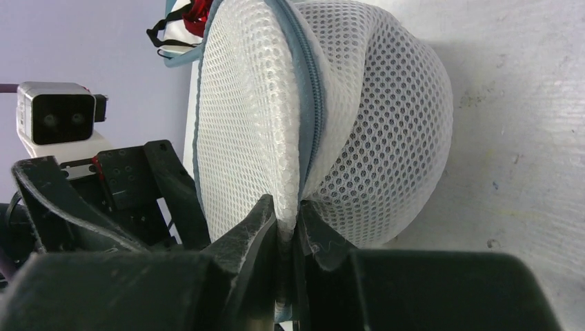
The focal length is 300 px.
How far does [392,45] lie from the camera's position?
140 millimetres

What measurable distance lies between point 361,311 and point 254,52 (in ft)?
0.39

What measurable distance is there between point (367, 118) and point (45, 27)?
29.51 inches

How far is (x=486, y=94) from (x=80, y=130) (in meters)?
0.29

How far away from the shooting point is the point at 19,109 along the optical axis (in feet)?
0.72

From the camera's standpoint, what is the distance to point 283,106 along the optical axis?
0.11 m

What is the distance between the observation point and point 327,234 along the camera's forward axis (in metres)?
0.09

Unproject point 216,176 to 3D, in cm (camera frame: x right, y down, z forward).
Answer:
(-4.8, 0.8, 19.8)

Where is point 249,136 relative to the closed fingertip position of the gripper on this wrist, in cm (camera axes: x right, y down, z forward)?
(-1.9, -3.4, 1.5)

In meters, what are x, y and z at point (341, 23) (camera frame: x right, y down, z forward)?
(0.023, -0.064, 0.135)

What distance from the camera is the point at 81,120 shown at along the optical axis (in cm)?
23.6

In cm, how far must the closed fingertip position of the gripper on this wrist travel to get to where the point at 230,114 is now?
6.7

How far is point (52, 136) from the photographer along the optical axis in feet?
0.74

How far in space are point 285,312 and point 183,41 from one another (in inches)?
20.46

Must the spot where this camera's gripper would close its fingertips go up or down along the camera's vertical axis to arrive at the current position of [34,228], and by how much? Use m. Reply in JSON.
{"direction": "down", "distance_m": 0.022}

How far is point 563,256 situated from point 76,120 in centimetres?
31.8

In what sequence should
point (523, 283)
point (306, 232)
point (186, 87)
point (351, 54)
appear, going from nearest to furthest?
point (523, 283)
point (306, 232)
point (351, 54)
point (186, 87)

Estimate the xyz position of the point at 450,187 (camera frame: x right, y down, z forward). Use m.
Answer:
(0.096, 0.014, 0.179)

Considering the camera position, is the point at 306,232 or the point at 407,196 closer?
the point at 306,232

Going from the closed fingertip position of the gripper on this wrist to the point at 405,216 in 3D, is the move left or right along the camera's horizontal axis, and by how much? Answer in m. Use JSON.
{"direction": "right", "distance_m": 0.063}

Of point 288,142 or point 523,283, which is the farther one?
point 288,142

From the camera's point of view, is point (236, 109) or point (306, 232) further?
point (236, 109)

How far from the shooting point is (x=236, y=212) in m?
0.18

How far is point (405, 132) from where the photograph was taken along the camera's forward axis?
5.52 inches

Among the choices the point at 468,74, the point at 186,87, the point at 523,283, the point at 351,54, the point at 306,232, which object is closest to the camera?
the point at 523,283

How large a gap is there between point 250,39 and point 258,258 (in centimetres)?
9.8

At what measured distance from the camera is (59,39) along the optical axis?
2.011ft
